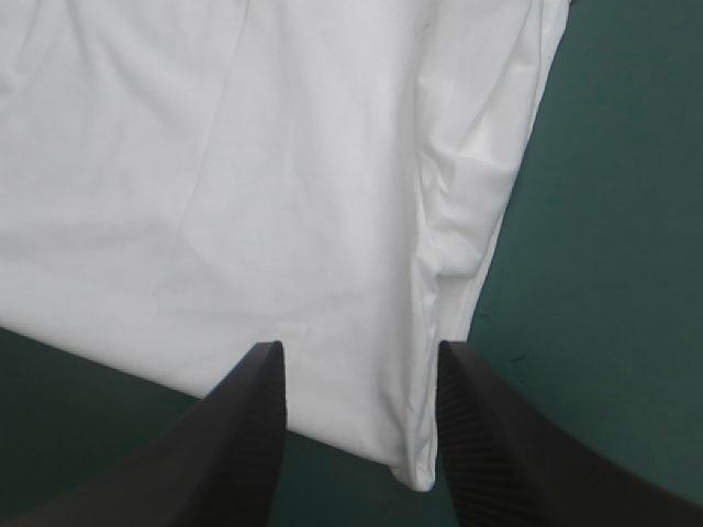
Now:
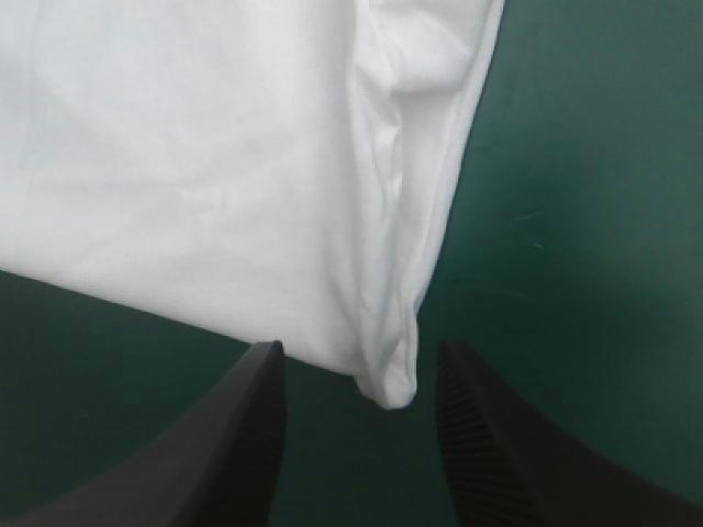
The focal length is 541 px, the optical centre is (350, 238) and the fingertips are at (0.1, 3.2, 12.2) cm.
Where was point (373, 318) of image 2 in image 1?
[415, 417]
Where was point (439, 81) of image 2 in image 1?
[462, 271]
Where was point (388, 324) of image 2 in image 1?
[423, 425]
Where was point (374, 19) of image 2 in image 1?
[428, 232]
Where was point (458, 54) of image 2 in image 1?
[474, 257]
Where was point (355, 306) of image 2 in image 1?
[402, 409]
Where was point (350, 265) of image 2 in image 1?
[400, 381]
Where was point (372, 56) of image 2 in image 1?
[427, 253]
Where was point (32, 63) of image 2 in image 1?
[181, 229]
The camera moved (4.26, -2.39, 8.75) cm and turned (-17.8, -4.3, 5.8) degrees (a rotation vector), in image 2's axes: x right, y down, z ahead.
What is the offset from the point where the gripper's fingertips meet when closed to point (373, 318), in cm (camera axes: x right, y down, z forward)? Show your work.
In image 1: (415, 417)
Lens distortion: small
Corrected for the turn = (415, 417) rotated by (17.8, 4.3, -5.8) degrees = (461, 235)
Parallax in x = 461 - 373 = 88 px
Pixels from centre = 461 - 350 = 111 px
Depth = (focal length × move right - pixels from centre × move ahead) / parallax = (541 × 4.26 - 111 × 8.75) / 88 = (2304.66 - 971.25) / 88 = 1333.41 / 88 = 15.2 cm
Right of the camera = (x - centre x) × depth / focal length = (373 - 350) × 15.2 / 541 = 0.6 cm
Down from the camera = (y - centre y) × depth / focal length = (318 - 238) × 15.2 / 541 = 2.2 cm
Offset = (right, down, depth) - fingertips = (0.6, 2.2, 15.2) - (0.1, 3.2, 12.2) = (0.5, -1.0, 3.0) cm
Is that point where the fingertips would close? no
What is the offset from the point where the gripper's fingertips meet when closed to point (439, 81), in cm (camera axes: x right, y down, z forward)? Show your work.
In image 1: (462, 271)
Lens distortion: small
Corrected for the turn = (462, 271) rotated by (17.8, 4.3, -5.8) degrees = (504, 85)
Parallax in x = 504 - 439 = 65 px
Pixels from centre = 504 - 350 = 154 px
Depth = (focal length × move right - pixels from centre × move ahead) / parallax = (541 × 4.26 - 154 × 8.75) / 65 = (2304.66 - 1347.5) / 65 = 957.16 / 65 = 14.7 cm
Right of the camera = (x - centre x) × depth / focal length = (439 - 350) × 14.7 / 541 = 2.4 cm
Down from the camera = (y - centre y) × depth / focal length = (81 - 238) × 14.7 / 541 = -4.3 cm
Offset = (right, down, depth) - fingertips = (2.4, -4.3, 14.7) - (0.1, 3.2, 12.2) = (2.3, -7.5, 2.5) cm
Is that point where the fingertips would close? no
